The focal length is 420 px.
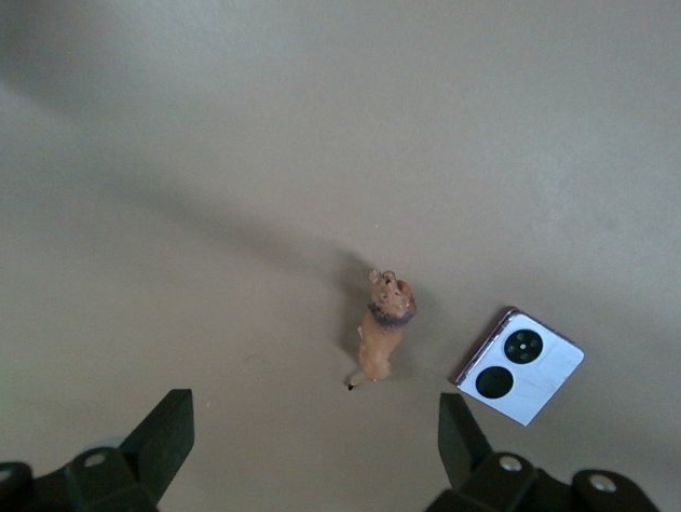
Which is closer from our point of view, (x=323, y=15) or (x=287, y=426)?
(x=323, y=15)

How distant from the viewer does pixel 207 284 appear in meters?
0.359

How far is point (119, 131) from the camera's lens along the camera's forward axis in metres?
0.330

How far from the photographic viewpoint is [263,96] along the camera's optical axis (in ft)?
1.045

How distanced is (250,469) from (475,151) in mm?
357

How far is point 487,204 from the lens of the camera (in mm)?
331

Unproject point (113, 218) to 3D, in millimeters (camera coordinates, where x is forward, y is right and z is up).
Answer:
(349, -189, 31)

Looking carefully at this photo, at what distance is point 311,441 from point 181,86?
32.7 centimetres

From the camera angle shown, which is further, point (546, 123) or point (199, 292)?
point (199, 292)

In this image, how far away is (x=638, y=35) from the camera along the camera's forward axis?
0.295m

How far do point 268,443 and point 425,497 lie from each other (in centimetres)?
16.3

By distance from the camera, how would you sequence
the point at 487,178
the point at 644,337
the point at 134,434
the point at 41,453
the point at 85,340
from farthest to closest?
the point at 41,453 > the point at 85,340 > the point at 644,337 > the point at 487,178 > the point at 134,434

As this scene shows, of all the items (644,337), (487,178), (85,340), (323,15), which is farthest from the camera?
(85,340)

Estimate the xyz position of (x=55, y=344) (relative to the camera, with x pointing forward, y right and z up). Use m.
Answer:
(0.381, -0.261, -0.081)

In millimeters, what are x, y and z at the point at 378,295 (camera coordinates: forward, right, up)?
(289, 26, -27)

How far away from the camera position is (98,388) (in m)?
0.391

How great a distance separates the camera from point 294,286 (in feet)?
1.168

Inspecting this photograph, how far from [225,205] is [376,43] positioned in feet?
0.556

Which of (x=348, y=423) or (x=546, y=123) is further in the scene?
(x=348, y=423)

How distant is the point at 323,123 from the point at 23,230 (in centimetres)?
27.1

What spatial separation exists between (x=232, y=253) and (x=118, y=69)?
164 mm

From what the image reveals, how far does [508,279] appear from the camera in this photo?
1.133ft

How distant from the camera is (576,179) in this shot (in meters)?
0.322
